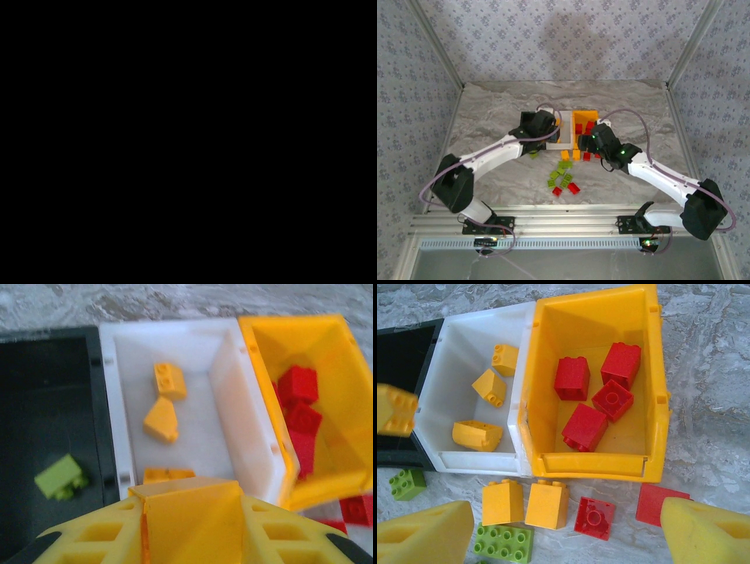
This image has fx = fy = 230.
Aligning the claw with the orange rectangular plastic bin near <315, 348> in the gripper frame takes 0.142 m to the right and 0.038 m up.
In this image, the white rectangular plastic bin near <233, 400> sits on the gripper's right.
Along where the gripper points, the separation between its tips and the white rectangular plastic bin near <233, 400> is 0.140 m.
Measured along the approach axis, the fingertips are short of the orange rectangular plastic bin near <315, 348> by 0.207 m.
